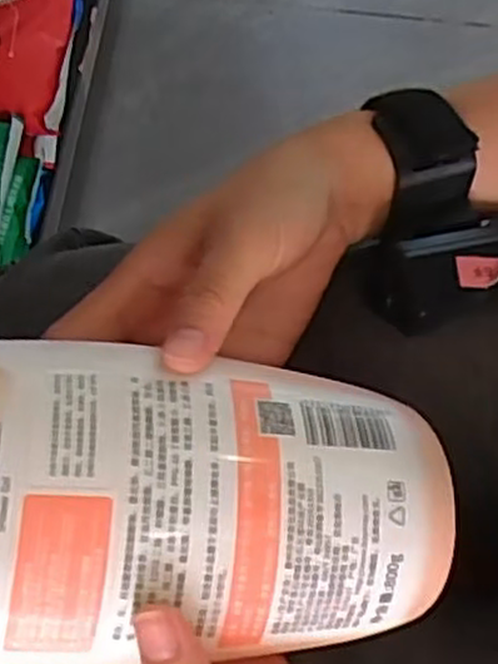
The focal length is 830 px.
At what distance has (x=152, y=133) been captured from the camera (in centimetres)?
90.1

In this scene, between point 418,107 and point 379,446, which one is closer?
point 379,446

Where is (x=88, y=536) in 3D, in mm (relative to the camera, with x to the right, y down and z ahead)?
(-42, 53, 225)

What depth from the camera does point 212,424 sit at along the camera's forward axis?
24.5 cm

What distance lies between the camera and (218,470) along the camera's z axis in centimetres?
24.0

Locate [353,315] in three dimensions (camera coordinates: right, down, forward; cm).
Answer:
(4.3, -0.7, 34.4)

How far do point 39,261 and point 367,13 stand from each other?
745mm

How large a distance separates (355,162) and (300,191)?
0.131 feet

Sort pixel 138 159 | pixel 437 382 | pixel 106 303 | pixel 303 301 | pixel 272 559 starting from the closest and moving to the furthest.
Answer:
1. pixel 272 559
2. pixel 106 303
3. pixel 303 301
4. pixel 437 382
5. pixel 138 159

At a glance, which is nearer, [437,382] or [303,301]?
[303,301]

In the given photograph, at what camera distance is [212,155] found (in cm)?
90.1

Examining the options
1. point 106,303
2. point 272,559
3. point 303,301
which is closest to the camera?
point 272,559

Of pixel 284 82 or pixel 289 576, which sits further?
pixel 284 82

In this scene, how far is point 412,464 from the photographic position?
26.4 centimetres

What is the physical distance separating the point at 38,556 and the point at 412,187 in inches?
7.74

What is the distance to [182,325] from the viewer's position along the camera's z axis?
25.5 centimetres

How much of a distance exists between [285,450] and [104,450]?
0.053m

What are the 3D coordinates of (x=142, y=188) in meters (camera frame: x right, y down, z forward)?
(-0.115, -0.154, 0.883)

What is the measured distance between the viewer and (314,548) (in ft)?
0.809

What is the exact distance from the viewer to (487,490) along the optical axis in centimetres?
38.7

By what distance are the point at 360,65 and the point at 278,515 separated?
805 millimetres

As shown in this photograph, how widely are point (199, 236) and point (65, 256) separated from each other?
89 mm

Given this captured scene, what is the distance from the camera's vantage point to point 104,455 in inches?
9.06
